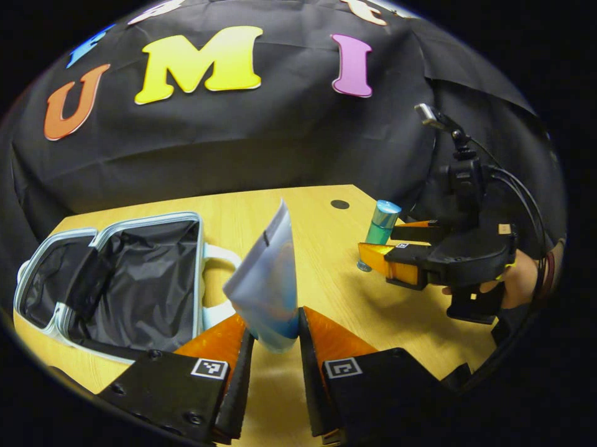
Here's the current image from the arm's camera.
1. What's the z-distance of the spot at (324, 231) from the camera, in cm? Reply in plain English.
The distance from the camera to the spot at (324, 231) comes out to 42.9 centimetres.
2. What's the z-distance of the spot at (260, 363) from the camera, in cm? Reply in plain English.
The distance from the camera to the spot at (260, 363) comes out to 18.4 centimetres.
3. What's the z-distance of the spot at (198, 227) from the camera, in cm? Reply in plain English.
The distance from the camera to the spot at (198, 227) comes out to 31.9 centimetres.
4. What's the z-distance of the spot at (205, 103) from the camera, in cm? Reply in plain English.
The distance from the camera to the spot at (205, 103) comes out to 37.4 centimetres.
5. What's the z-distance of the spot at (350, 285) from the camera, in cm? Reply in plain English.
The distance from the camera to the spot at (350, 285) comes out to 30.7 centimetres.
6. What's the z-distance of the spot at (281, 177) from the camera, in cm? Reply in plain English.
The distance from the camera to the spot at (281, 177) comes out to 58.0 centimetres.
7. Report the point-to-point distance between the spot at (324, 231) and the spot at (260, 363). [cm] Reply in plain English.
The estimated distance from the spot at (260, 363) to the spot at (324, 231) is 31.9 centimetres.
